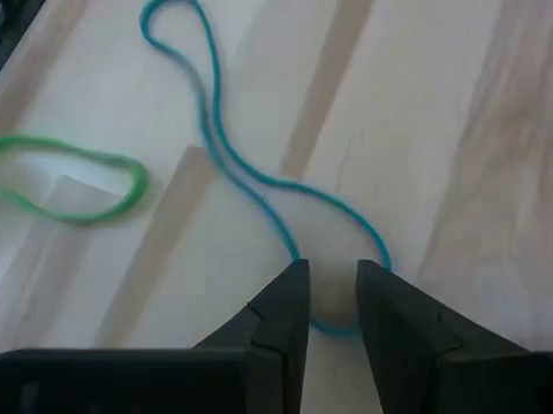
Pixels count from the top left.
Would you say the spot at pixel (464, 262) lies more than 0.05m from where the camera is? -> Yes
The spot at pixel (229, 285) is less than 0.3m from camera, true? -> Yes
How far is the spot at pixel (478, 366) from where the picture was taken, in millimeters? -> 47
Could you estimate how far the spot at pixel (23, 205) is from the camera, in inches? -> 5.6
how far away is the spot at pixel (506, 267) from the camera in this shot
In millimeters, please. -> 102
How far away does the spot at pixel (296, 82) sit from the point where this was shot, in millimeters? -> 134
